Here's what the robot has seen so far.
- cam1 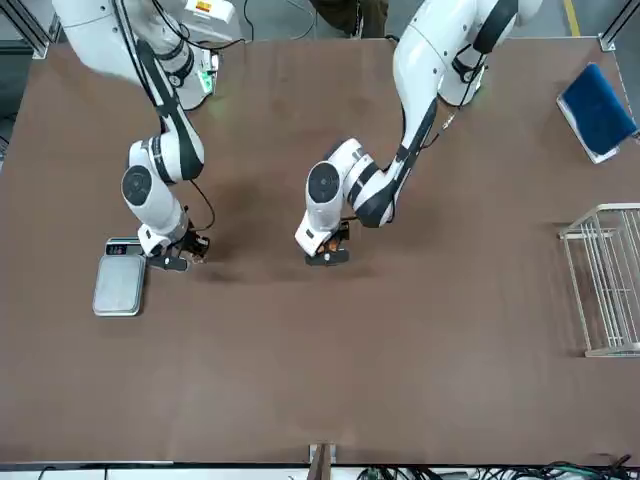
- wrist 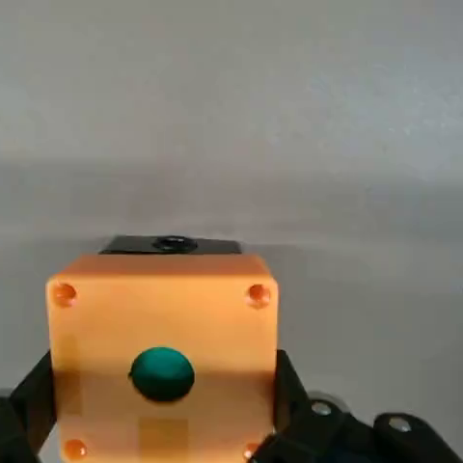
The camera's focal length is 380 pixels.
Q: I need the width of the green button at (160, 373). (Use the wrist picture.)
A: 2.2 cm.
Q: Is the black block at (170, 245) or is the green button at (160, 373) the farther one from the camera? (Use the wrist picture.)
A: The black block.
